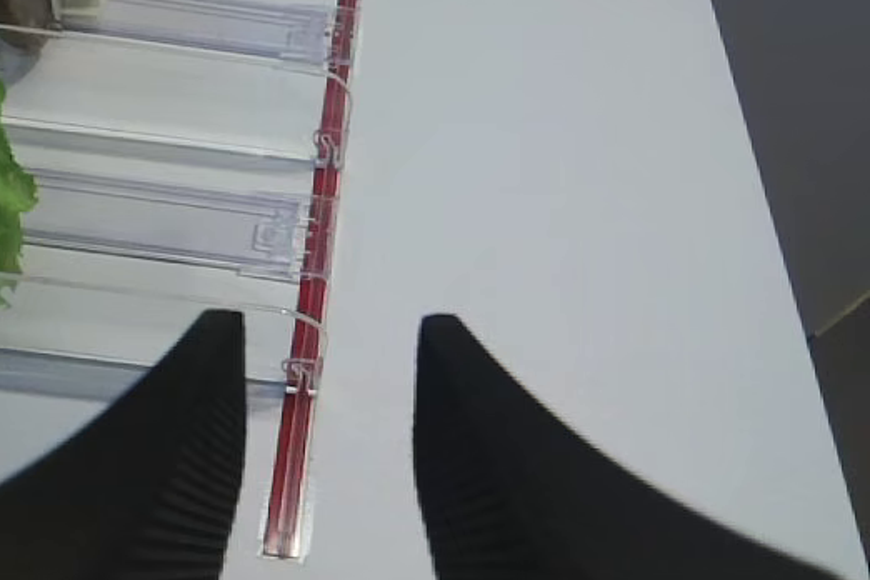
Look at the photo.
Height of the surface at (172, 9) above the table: 0.0cm.
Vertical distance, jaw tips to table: 17.1cm.
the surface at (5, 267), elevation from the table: 4.6cm.
